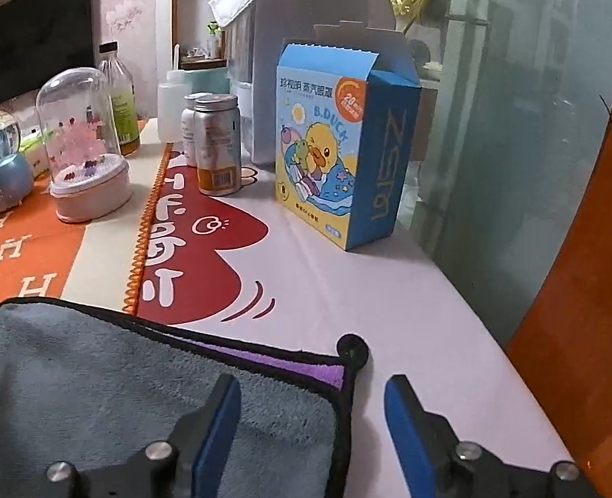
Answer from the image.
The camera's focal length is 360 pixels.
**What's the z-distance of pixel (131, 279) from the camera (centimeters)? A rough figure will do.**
Looks like 27 centimeters.

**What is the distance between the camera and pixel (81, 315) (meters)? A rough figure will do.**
Close to 0.22 meters.

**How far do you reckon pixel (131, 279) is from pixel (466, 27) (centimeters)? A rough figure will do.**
54 centimeters

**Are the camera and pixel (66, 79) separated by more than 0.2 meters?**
yes

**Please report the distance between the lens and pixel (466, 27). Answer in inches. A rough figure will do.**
Roughly 16 inches from the viewpoint.

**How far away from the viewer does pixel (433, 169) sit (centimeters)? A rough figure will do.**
I'd estimate 56 centimeters.

